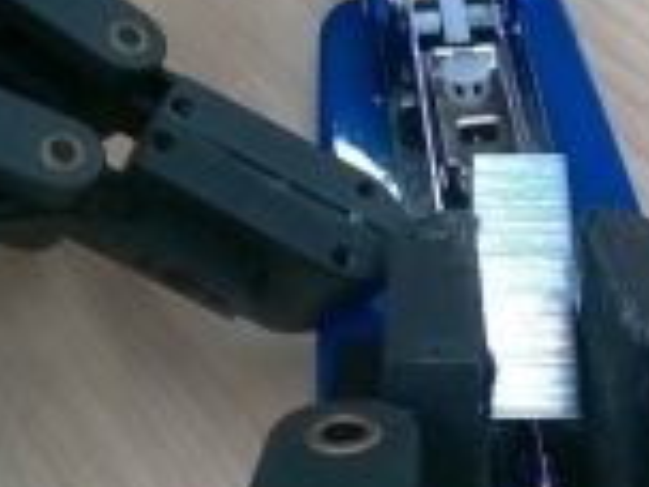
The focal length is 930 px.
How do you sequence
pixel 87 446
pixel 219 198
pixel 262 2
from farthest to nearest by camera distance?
pixel 262 2 → pixel 87 446 → pixel 219 198

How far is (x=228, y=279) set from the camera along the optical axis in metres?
0.124

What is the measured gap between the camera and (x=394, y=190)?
0.155m

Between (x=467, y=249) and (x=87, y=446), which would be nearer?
(x=467, y=249)

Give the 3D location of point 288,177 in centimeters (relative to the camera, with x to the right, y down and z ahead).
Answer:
(-0.4, -0.9, 12.3)

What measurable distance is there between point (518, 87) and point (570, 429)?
64mm

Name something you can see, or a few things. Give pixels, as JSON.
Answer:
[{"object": "opened blue stapler", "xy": [471, 160]}]

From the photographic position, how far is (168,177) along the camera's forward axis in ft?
0.380

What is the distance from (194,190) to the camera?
0.382 ft

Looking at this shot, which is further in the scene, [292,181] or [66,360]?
[66,360]

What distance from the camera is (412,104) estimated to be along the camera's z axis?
149mm

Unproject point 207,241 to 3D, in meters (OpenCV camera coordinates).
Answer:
(-0.014, 0.000, 0.122)

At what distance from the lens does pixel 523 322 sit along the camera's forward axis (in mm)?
92

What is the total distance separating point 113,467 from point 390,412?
0.297ft

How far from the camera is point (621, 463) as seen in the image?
0.077 meters

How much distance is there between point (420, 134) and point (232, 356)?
4.8 cm

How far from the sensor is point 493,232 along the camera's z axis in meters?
0.096
